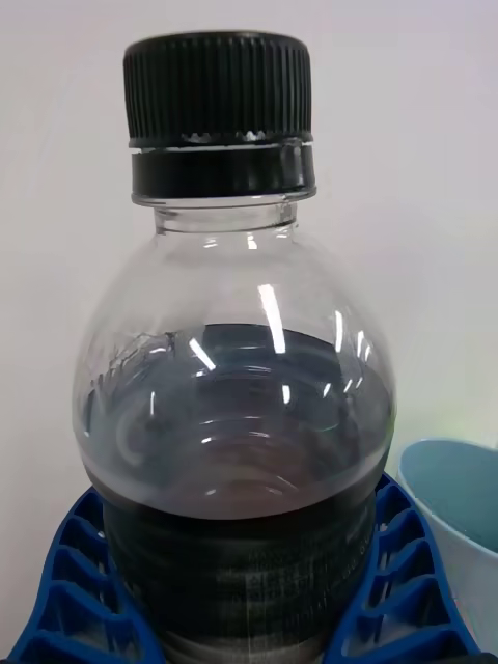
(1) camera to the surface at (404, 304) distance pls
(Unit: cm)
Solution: roughly 40.1cm
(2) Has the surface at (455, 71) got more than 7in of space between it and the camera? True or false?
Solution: true
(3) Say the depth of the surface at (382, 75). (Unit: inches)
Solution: roughly 12.6in
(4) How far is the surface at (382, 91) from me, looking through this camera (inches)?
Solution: roughly 12.7in
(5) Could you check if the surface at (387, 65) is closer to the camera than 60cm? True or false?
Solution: true
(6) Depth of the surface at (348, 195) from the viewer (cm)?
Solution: roughly 33.4cm
